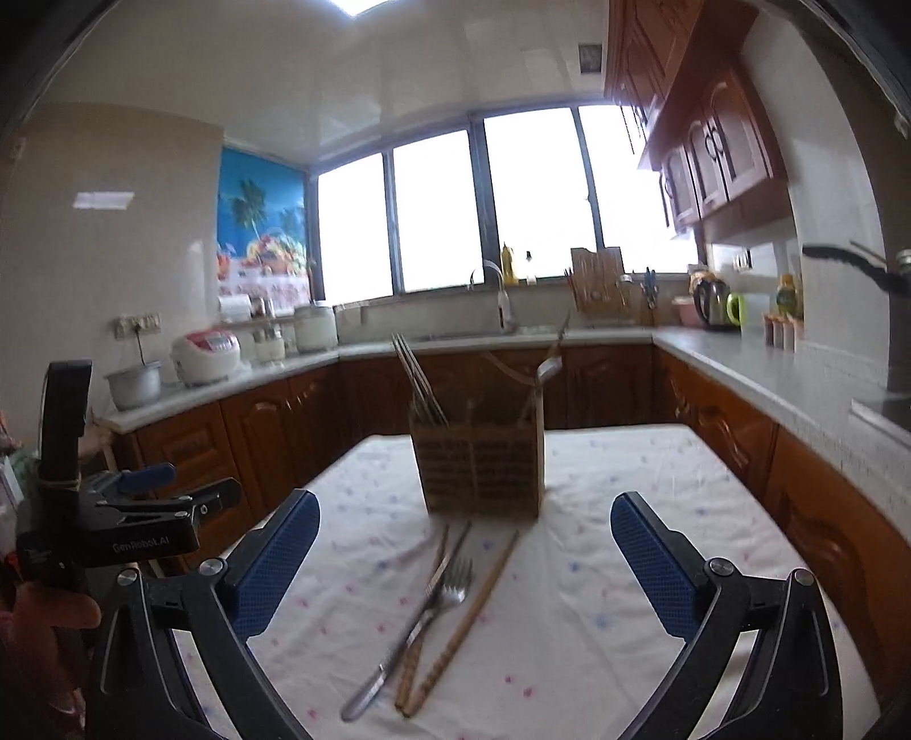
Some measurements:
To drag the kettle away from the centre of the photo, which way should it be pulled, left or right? right
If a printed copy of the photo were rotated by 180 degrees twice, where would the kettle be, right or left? right
